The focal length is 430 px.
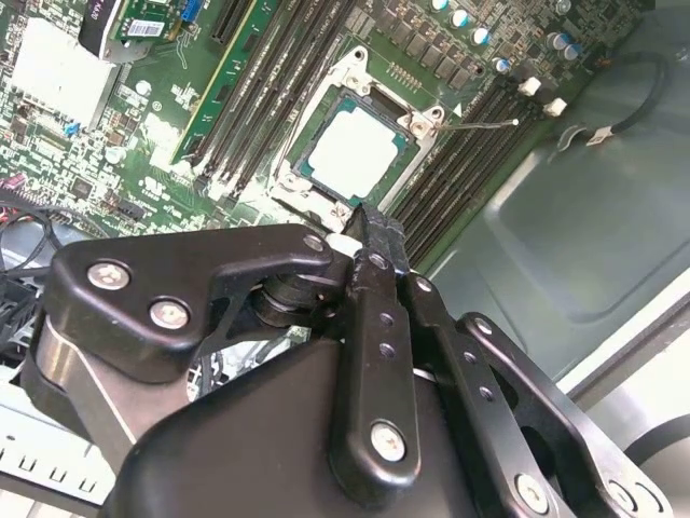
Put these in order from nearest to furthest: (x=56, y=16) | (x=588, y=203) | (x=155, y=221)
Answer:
1. (x=588, y=203)
2. (x=56, y=16)
3. (x=155, y=221)

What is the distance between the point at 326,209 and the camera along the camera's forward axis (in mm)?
274

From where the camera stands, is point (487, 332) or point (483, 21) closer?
point (487, 332)

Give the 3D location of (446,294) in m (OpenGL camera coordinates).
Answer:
(0.066, -0.023, -0.272)

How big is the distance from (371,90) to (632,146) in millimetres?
136

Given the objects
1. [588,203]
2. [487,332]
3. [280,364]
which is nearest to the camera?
[280,364]

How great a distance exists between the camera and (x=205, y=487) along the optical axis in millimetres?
51

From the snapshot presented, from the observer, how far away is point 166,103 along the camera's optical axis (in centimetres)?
24.8

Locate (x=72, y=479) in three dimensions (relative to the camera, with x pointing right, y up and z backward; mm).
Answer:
(-174, -143, -272)

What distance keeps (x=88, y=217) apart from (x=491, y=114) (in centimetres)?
26.3

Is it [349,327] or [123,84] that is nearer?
[349,327]

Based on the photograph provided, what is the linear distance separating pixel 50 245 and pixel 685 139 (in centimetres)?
36.3

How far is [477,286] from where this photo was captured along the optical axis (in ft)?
0.809

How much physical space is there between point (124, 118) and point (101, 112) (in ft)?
0.041

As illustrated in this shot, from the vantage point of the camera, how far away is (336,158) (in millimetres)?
257

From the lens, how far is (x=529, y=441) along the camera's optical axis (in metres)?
0.100

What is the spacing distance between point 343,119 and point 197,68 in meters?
0.087

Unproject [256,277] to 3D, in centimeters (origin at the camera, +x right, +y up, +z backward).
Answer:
(-2.0, -0.5, -9.7)

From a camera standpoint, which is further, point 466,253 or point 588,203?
point 466,253

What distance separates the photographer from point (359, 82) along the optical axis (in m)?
0.241

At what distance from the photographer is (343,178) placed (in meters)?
0.263

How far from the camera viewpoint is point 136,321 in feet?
0.210
